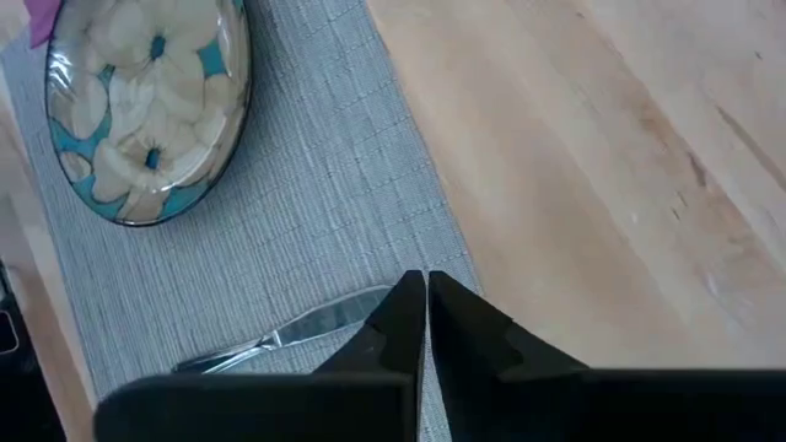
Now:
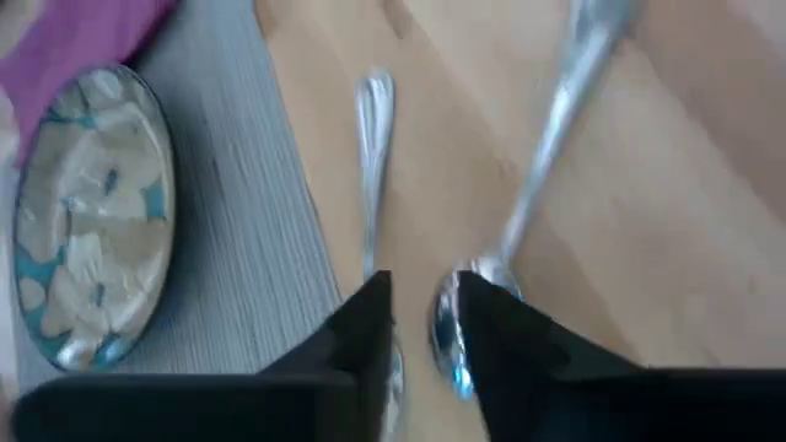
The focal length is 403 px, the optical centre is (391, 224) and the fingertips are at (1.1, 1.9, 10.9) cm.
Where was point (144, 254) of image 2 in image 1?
[204, 110]
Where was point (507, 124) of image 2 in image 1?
out of view
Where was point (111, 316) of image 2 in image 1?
[170, 174]
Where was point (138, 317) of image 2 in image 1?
[205, 166]
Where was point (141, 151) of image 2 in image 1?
[196, 10]
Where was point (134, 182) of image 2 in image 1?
[187, 42]
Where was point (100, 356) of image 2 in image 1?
[168, 207]
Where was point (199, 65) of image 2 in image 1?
out of view
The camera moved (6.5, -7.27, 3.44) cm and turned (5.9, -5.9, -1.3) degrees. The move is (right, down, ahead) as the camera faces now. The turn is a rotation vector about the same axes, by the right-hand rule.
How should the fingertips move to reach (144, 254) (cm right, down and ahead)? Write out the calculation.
Match in image 1: (204, 110)
Lens distortion: small
Corrected for the turn = (204, 110) rotated by (-5.9, 5.9, 1.3) degrees = (258, 154)
Parallax in x = 258 − 144 = 114 px
Pixels from centre = 258 − 391 = -133 px
Depth = (focal length × move right − pixels from centre × move ahead) ÷ parallax = (403 × 6.5 − (-133) × 3.44) ÷ 114 = (2619.5 − (-457.52)) ÷ 114 = 3077.02 ÷ 114 = 27.0 cm
Right of the camera ≈ -16.7 cm
Down from the camera ≈ 2.1 cm
Offset = (right, down, depth) − fingertips = (-16.7, 2.1, 27.0) − (1.1, 1.9, 10.9) = (-17.8, 0.2, 16.1) cm
If I closed now, would that point be between the fingertips? no
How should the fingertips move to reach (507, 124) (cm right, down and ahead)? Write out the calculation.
Match in image 1: out of view, so can't triangulate
Depth ≈ 16.9 cm
Right of the camera = (x − centre x) × depth ÷ focal length = (507 − 391) × 16.9 ÷ 403 = 4.9 cm
Down from the camera = (y − centre y) × depth ÷ focal length = (124 − 224) × 16.9 ÷ 403 = -4.2 cm
Offset = (right, down, depth) − fingertips = (4.9, -4.2, 16.9) − (1.1, 1.9, 10.9) = (3.8, -6.1, 6.0) cm
If I closed now, would that point be between the fingertips? no
